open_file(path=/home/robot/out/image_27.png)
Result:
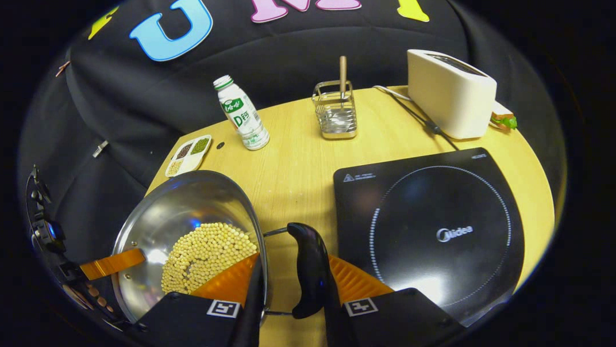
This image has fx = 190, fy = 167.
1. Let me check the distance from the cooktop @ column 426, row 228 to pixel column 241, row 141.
Estimated: 465 mm.
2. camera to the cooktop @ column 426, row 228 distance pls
Close to 168 mm.
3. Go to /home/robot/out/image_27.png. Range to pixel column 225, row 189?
I'd estimate 187 mm.
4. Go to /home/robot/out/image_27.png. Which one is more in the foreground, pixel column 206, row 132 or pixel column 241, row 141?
Closer: pixel column 241, row 141
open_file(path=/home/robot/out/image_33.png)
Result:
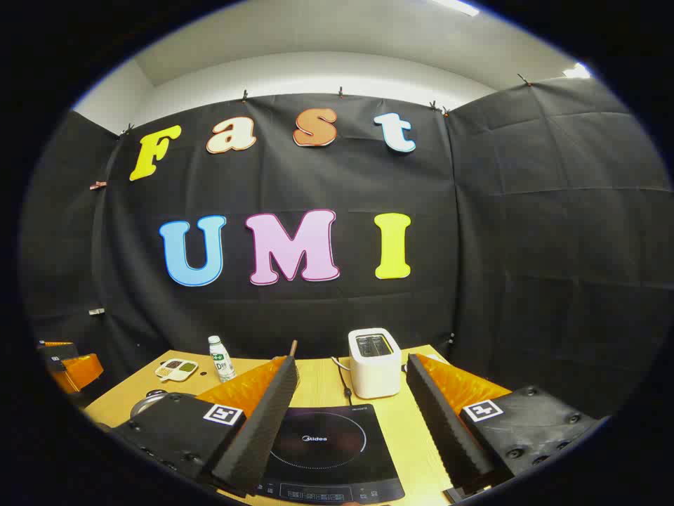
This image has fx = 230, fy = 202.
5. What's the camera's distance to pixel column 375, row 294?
Roughly 949 mm from the viewpoint.
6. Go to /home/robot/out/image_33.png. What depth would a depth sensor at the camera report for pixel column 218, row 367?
Maybe 551 mm.
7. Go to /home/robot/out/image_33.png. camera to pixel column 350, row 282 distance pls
It's roughly 934 mm from the lens.
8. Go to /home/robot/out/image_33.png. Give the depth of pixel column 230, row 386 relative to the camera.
Close to 90 mm.
